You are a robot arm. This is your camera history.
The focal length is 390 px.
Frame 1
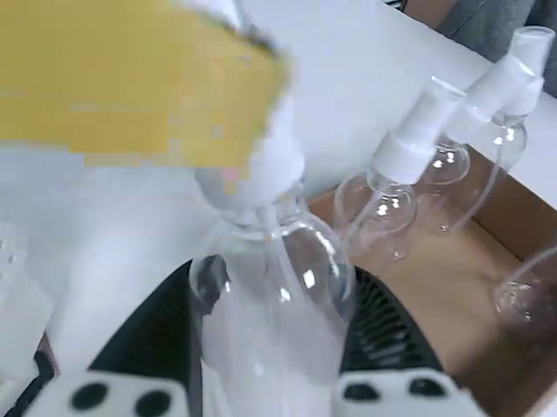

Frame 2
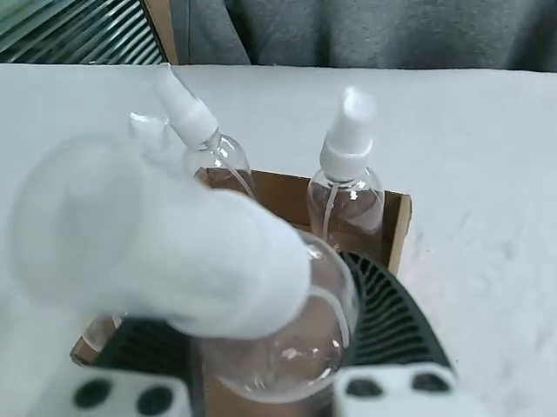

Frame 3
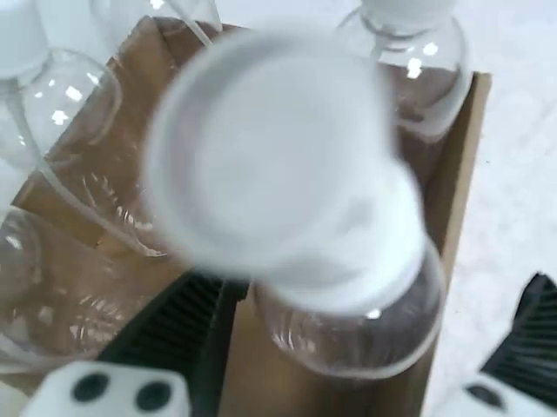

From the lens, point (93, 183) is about seventeen centimetres away.
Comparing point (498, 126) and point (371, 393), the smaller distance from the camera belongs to point (371, 393).
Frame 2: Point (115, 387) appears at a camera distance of seven centimetres.
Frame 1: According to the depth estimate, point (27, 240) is twenty-six centimetres from the camera.
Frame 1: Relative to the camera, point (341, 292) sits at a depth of eleven centimetres.
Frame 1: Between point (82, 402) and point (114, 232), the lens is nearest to point (82, 402).
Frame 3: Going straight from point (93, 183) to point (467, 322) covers seventeen centimetres.
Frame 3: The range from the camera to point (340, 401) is sixteen centimetres.
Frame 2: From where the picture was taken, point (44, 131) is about forty-four centimetres away.
